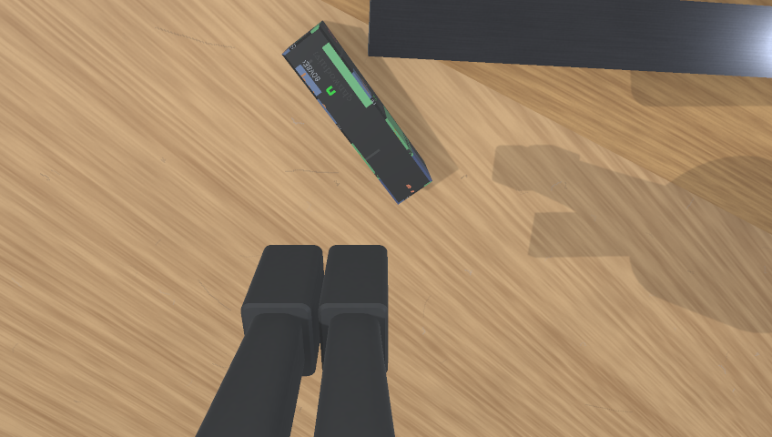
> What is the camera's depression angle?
66°.
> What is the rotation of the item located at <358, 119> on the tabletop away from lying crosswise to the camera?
55°.
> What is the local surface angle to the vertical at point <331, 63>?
90°.
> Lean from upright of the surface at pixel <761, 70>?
90°.
